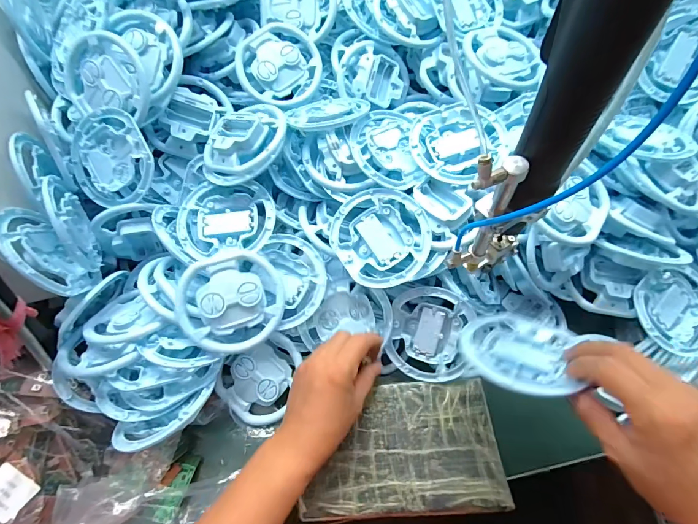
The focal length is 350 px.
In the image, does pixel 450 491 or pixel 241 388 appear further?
pixel 241 388

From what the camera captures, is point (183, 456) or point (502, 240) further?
point (183, 456)

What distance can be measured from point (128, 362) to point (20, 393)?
110mm

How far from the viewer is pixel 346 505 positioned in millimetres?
333

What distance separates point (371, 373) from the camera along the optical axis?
0.357m

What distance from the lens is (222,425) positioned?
1.288 ft

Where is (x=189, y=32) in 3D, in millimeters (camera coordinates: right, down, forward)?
(-180, -260, 393)

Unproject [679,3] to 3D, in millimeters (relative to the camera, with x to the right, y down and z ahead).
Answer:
(387, -301, 405)

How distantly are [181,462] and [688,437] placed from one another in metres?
0.431

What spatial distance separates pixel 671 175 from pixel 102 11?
0.650m

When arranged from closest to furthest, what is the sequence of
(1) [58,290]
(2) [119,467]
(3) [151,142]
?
(1) [58,290], (2) [119,467], (3) [151,142]

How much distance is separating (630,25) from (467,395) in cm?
33.7

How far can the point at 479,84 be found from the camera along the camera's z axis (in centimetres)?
42.1

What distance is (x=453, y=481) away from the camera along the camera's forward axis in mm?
342

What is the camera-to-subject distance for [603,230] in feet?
1.351

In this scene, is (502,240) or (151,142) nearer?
(502,240)

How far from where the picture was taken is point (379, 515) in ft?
1.082

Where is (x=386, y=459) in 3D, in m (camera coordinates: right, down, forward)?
(0.038, 0.201, 0.353)

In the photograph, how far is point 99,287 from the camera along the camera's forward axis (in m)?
0.372

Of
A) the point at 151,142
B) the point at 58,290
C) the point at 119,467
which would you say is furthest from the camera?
the point at 151,142

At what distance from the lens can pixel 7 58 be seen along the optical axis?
1.280ft

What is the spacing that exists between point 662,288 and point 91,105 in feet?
2.242

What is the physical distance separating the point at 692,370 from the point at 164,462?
0.581 m
